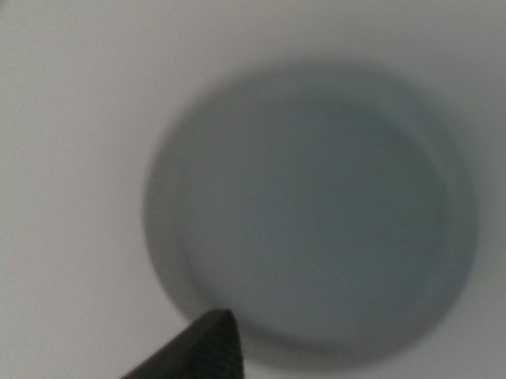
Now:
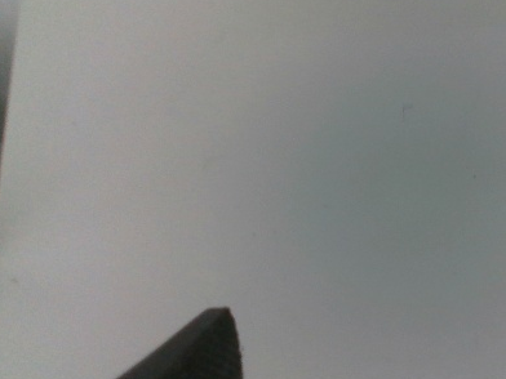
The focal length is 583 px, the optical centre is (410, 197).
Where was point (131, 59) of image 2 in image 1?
out of view
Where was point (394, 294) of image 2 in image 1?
[451, 98]
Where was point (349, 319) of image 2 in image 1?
[402, 99]
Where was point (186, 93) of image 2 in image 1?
out of view
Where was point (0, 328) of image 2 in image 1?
out of view
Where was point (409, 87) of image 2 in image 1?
out of view
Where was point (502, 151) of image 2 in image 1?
out of view
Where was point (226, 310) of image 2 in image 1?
on the gripper
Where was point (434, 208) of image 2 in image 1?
out of view
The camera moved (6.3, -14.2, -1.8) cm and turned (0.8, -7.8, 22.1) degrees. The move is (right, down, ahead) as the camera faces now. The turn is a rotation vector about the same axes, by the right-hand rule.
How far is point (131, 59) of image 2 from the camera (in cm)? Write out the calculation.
Same point in image 1: out of view, so can't triangulate
Estimated depth ≈ 45.9 cm
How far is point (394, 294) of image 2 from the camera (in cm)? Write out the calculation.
Same point in image 1: (451, 98)
Lens distortion: small
Corrected for the turn = (451, 98) rotated by (-0.8, 7.8, -22.1) degrees = (490, 81)
Shift in y = 81 − 294 = -213 px
Pixels from centre = 81 − 197 = -116 px
Depth = (focal length × move down − pixels from centre × move ahead) ÷ shift = (583 × (-14.2) − (-116) × (-1.8)) ÷ (-213) = (-8278.6 − 208.8) ÷ (-213) = -8487.4 ÷ (-213) = 39.8 cm
